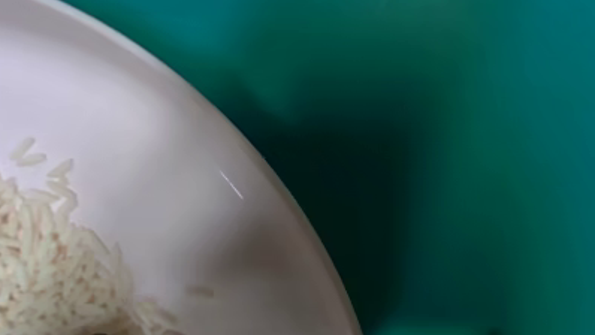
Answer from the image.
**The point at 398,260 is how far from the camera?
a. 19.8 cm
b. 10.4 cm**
b

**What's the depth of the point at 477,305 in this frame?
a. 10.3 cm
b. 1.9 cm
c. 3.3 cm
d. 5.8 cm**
a

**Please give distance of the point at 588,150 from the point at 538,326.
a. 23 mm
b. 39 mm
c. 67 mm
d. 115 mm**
b

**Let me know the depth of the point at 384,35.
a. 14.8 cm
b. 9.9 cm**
b

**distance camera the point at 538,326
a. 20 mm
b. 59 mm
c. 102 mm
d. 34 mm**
c

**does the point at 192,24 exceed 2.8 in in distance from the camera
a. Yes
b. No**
a

